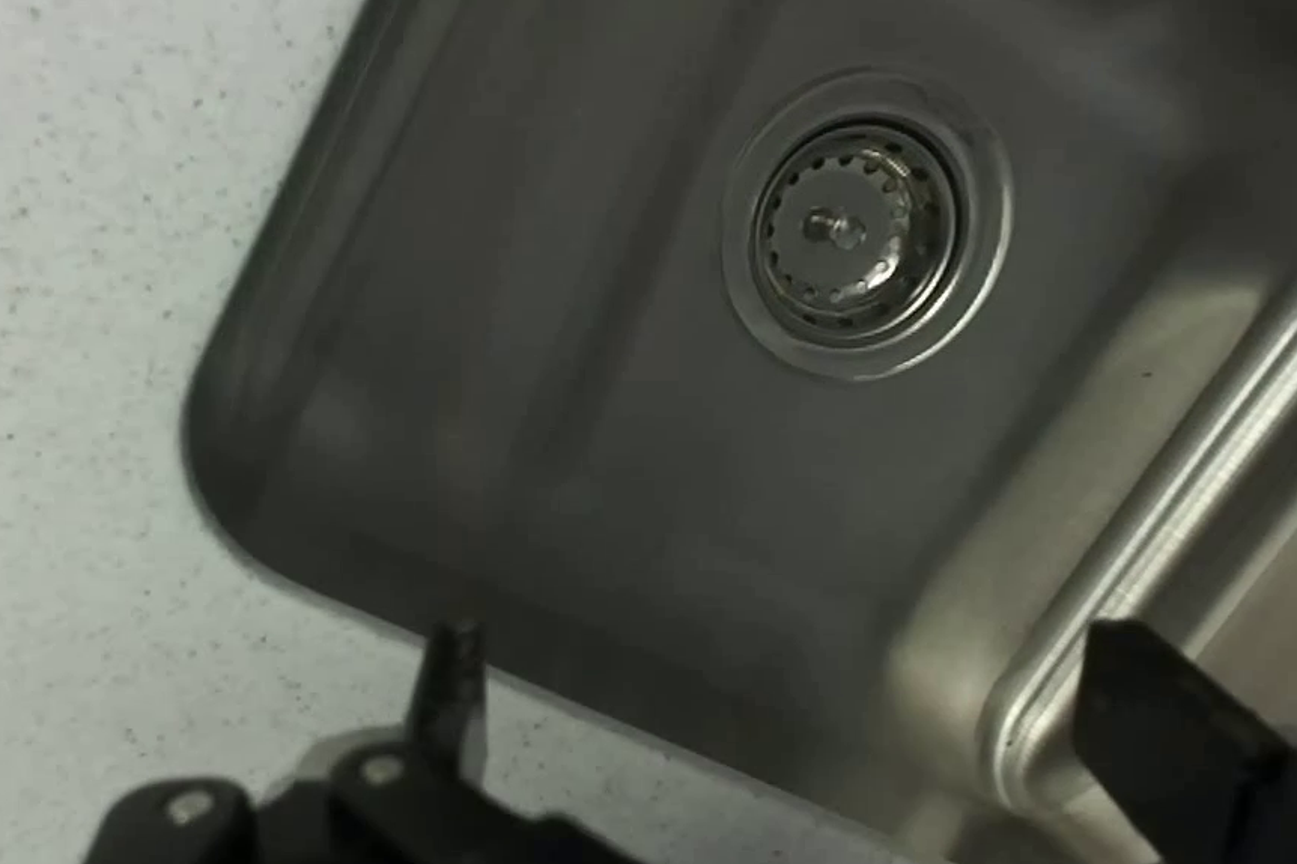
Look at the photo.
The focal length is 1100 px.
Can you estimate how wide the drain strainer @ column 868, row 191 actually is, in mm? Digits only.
117
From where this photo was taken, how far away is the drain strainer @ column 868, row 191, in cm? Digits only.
43.4
